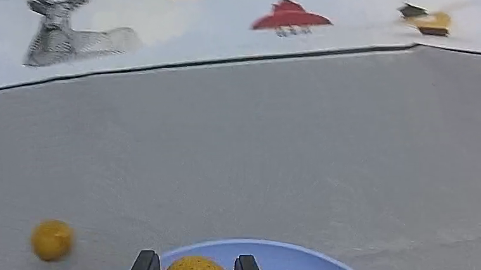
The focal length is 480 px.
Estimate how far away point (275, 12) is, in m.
0.478
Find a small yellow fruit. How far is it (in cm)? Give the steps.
Location: (52, 236)
Edges: (52, 219), (52, 260)
Span in the image = 260 - 219 = 41 px
Real span: about 2.8 cm
Distance = focal length * real span / span in the image = 480 * 2.8 / 41 = 32.8 cm
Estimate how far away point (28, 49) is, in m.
0.489
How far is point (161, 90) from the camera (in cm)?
41.4
